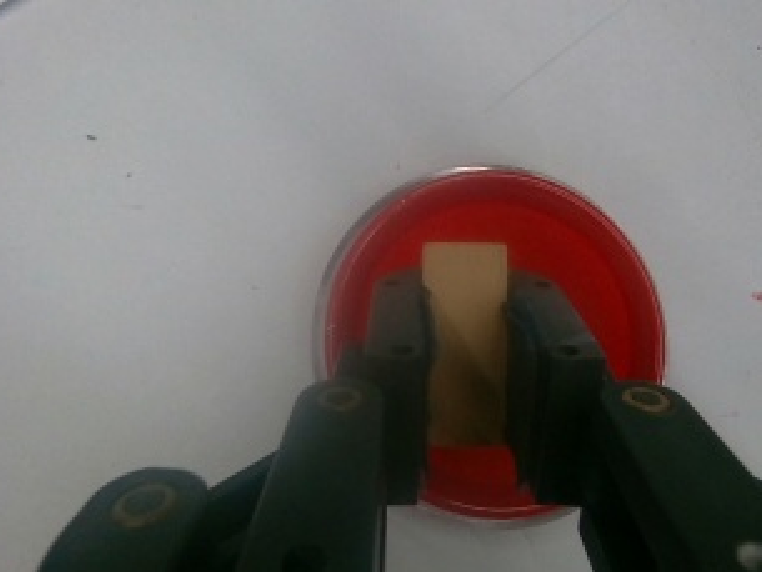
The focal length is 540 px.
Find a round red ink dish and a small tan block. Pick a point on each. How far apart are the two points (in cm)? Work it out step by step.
Round red ink dish: pixel (600, 268), depth ≈ 12.7 cm
Small tan block: pixel (463, 266), depth ≈ 9.7 cm
Difference across the image ≈ 3.5 cm
Depth difference = 12.7 - 9.7 = 3.0 cm
Distance = √(difference across the image² + depth difference²) = √(3.5² + 3.0²) = 4.6 cm
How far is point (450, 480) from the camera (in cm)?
10.7
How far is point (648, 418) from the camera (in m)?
0.070
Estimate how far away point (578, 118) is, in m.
0.143
